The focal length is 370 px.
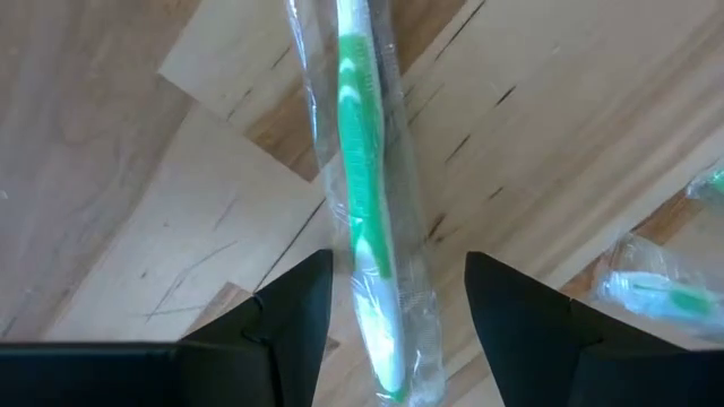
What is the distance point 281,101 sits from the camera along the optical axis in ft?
0.286

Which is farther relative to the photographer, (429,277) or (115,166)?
(429,277)

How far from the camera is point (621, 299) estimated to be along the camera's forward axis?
0.419 ft

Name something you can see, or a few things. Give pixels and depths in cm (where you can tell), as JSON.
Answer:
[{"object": "pale wooden table", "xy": [588, 126], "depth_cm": 9.8}, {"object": "clear-wrapped green-and-white toothbrush", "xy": [364, 215]}]

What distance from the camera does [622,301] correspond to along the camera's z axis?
128 mm

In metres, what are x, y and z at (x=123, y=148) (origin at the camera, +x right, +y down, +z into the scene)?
(-0.058, -0.014, 0.088)

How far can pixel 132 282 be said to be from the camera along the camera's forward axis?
0.105 metres

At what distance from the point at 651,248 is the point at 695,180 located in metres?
0.024

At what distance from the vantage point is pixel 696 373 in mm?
38

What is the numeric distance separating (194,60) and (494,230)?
0.092m

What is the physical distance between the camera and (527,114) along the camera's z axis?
0.095 meters

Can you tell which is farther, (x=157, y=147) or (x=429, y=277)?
(x=429, y=277)

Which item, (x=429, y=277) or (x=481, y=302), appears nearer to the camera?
(x=481, y=302)

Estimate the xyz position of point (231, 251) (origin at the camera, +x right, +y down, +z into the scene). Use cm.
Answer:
(-3.8, 1.3, 10.4)

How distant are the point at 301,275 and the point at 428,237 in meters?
0.042

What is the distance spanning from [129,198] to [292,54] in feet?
0.183

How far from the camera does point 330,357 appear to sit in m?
0.126

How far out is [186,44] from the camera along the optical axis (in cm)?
8.0
